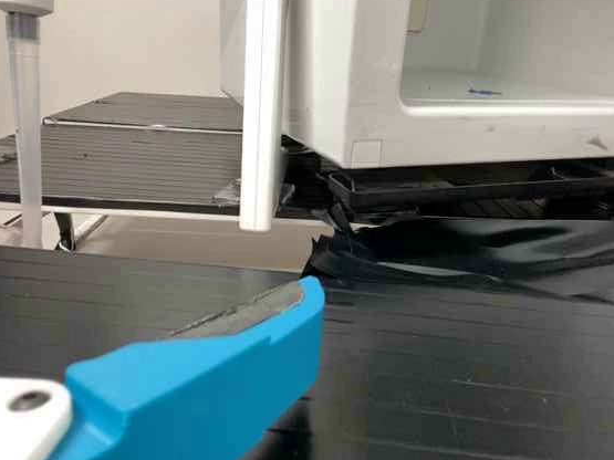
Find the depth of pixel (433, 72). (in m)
0.575 meters.
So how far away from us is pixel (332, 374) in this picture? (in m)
0.189 meters.
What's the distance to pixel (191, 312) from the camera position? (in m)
0.221 meters.
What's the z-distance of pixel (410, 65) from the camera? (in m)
0.599 meters.
